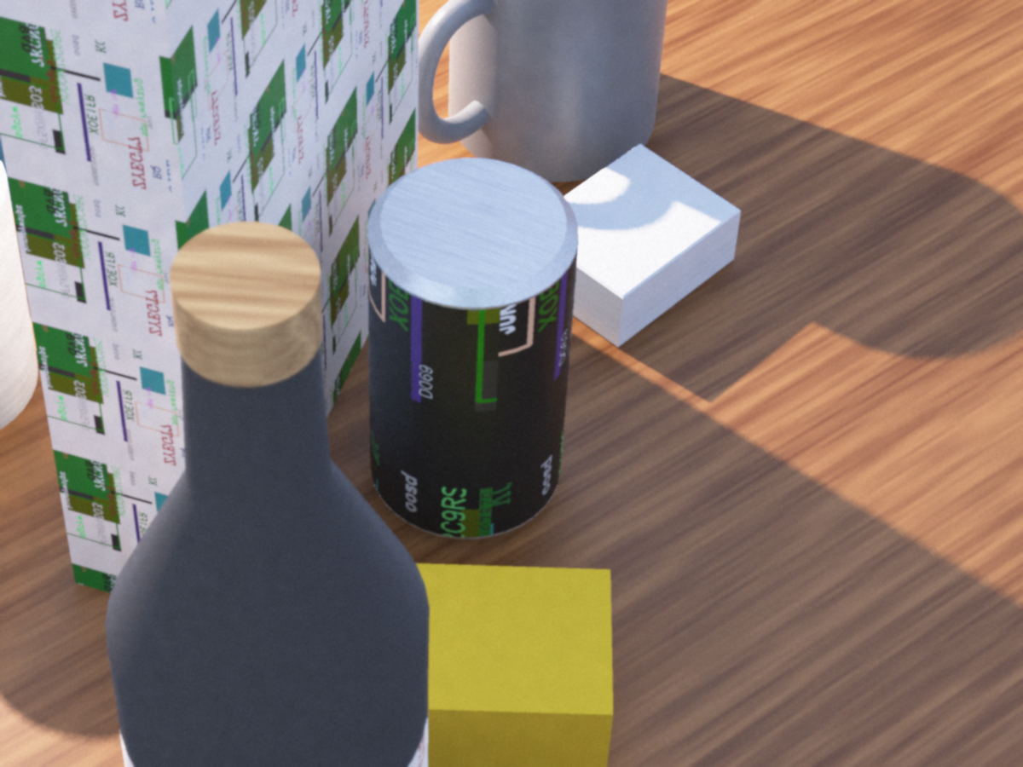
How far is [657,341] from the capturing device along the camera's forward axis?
0.882 metres

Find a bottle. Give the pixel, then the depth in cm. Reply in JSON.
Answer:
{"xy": [264, 548], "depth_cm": 51.7}

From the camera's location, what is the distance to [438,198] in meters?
0.752

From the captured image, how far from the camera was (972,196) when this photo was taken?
93.9 centimetres

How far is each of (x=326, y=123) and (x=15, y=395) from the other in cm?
16.7

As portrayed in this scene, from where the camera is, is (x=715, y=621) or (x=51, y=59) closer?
(x=51, y=59)

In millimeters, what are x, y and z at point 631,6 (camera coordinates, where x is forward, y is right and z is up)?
(881, 44, 138)

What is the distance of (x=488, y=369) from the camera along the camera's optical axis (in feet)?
2.457

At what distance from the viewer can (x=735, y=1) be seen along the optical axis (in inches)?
39.90

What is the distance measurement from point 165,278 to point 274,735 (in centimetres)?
17.6

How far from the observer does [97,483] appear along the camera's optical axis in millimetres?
752

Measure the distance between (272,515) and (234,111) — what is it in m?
0.187

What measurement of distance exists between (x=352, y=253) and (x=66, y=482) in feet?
0.438

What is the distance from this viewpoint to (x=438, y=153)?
944mm

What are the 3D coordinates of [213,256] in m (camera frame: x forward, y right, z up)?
(0.482, -0.060, 0.025)

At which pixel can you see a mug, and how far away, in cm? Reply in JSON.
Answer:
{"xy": [545, 81], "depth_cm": 89.8}

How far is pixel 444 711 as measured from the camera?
72.5 centimetres

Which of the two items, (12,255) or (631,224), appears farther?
(631,224)

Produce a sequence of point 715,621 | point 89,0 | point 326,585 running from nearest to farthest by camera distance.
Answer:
point 326,585
point 89,0
point 715,621
